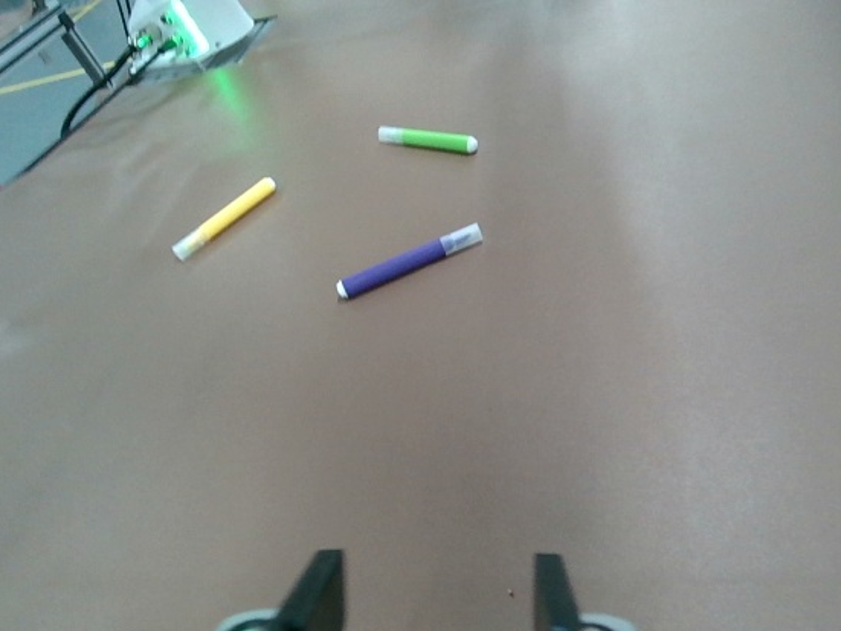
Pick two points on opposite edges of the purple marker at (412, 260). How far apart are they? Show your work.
Actual size ≈ 13.1 cm
Edge pixels: (338, 292), (480, 232)
Size in the image = √((480 - 338)² + (292 - 232)²) = 154 px
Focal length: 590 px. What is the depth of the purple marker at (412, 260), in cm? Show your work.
Depth = focal length × actual size / size in the image = 590 × 13.1 / 154 = 50.2 cm
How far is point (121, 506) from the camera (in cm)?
41.3
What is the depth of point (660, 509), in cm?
32.5
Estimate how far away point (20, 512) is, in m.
0.432
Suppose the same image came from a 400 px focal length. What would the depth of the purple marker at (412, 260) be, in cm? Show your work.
Depth = focal length × actual size / size in the image = 400 × 13.1 / 154 = 34.0 cm
